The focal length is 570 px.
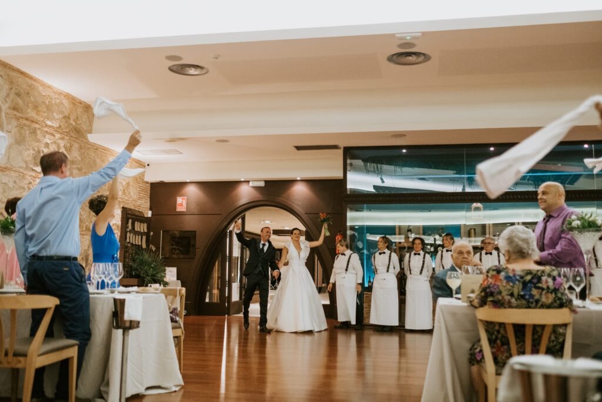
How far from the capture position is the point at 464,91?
8.55 metres

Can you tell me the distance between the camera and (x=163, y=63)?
7.36m

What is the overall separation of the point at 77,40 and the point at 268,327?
5.15 m

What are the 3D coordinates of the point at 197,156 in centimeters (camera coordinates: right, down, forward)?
(-208, -89, 1148)

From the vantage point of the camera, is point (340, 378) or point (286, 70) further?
point (286, 70)

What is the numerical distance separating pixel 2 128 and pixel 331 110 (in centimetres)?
552

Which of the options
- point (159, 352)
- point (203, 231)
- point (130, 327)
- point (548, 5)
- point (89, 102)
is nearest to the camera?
point (130, 327)

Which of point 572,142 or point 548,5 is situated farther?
point 572,142

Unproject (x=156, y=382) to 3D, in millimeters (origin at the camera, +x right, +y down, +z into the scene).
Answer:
(-1139, 1423, 4473)

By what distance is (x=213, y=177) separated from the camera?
12.3m

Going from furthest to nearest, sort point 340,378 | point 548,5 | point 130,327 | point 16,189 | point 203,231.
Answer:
1. point 203,231
2. point 16,189
3. point 548,5
4. point 340,378
5. point 130,327

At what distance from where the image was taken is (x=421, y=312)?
31.0 feet

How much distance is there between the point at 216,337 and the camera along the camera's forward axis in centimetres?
813

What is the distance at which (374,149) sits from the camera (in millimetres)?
10102

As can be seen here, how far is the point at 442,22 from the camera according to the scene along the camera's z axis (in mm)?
6285

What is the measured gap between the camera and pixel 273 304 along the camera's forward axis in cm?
948

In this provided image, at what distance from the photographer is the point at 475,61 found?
7348 mm

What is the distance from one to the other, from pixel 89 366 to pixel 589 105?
362 centimetres

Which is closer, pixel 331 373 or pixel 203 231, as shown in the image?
pixel 331 373

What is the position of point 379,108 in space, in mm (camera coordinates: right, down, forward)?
(1218, -1432, 8828)

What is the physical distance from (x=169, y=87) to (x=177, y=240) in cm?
492

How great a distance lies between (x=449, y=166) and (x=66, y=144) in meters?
6.31

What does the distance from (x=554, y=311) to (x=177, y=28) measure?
19.1ft
